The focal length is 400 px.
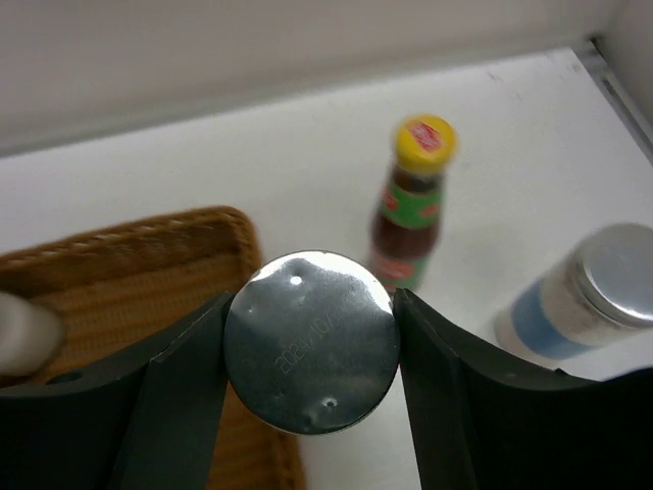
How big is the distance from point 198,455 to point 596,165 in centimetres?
45.9

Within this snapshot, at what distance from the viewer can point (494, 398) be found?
0.06 m

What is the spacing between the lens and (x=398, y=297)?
0.14 metres

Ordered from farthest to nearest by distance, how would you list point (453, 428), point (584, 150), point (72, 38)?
point (584, 150) → point (72, 38) → point (453, 428)

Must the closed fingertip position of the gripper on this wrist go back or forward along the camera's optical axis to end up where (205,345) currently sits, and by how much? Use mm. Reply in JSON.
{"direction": "back", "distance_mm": 37}

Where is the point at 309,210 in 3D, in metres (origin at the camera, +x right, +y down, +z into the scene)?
(-0.019, -0.038, 0.406)

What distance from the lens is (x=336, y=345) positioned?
121mm

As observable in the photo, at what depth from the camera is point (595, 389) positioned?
4.1 centimetres

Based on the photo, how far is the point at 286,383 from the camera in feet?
0.39

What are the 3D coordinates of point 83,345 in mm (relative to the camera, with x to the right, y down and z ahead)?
(-218, 86, 353)

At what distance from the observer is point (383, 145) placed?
1.430 ft

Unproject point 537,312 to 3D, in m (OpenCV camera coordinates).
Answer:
(0.133, 0.041, 0.254)

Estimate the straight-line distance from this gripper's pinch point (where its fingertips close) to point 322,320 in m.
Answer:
0.03

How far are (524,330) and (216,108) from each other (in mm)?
401

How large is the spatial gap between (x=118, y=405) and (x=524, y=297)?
0.27 metres

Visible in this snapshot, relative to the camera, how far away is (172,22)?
0.40m

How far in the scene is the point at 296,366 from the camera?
0.12 metres

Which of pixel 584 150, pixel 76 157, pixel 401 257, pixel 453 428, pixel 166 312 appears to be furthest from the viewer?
pixel 76 157

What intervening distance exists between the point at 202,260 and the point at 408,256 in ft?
0.67

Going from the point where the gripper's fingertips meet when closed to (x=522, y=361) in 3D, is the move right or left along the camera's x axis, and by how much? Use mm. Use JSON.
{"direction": "right", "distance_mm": 44}

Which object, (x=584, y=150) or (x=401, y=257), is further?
(x=584, y=150)

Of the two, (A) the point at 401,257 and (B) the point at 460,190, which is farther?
(B) the point at 460,190

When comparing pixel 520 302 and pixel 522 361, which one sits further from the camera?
pixel 520 302

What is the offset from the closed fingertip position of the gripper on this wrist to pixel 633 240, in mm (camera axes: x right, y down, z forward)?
(168, -24, 63)

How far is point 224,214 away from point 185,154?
0.15m

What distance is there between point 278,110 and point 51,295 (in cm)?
30.1

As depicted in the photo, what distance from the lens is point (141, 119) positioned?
476mm
